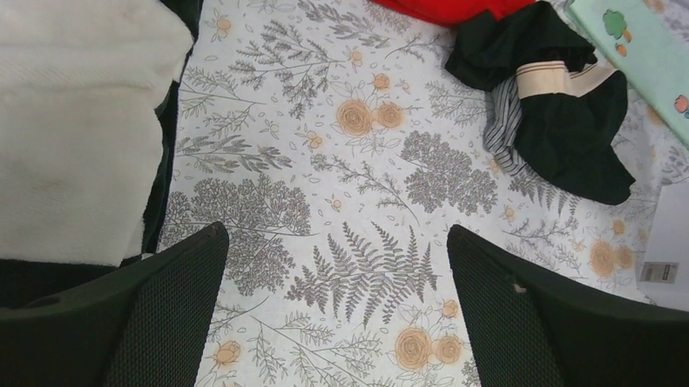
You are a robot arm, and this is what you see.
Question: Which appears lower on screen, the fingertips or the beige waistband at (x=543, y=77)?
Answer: The fingertips

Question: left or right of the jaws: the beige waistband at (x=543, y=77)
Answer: Right

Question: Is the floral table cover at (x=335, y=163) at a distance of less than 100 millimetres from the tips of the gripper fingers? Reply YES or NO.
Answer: NO

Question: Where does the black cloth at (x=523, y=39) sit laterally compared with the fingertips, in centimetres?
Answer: 20.1 centimetres to the right

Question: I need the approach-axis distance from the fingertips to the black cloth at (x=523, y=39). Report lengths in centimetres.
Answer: 30.7 centimetres

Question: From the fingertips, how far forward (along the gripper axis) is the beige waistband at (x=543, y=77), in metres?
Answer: 0.259 metres

